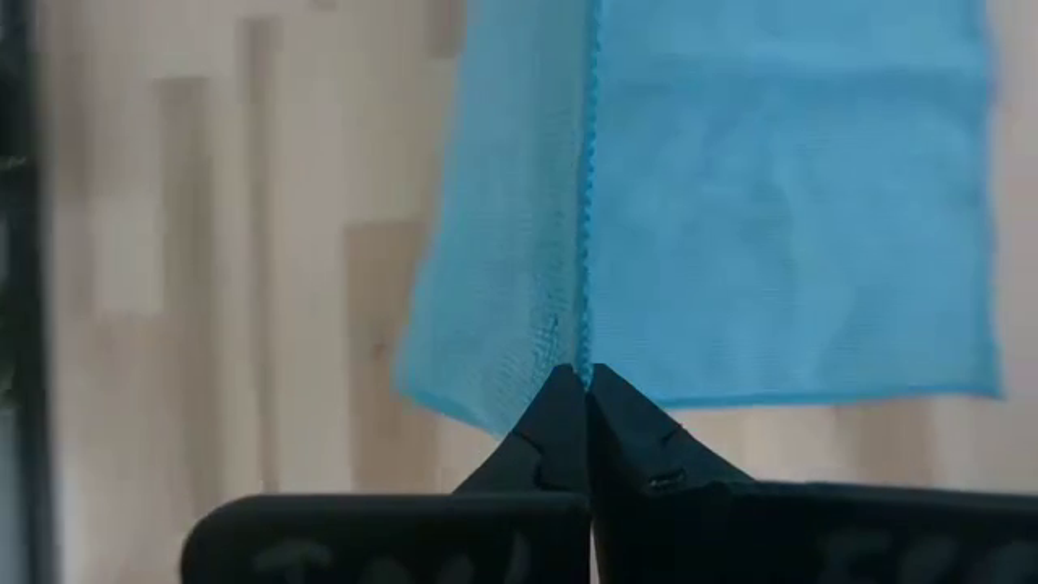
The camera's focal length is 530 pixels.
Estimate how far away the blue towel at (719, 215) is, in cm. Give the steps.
Actual span ~ 24.2 cm
Edge pixels: (443, 215), (988, 215)
Apparent span = 988 - 443 = 545 px
Depth = focal length * actual span / apparent span = 530 * 24.2 / 545 = 23.5 cm
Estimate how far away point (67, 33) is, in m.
0.246
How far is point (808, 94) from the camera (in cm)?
23.4
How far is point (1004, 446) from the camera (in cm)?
22.9
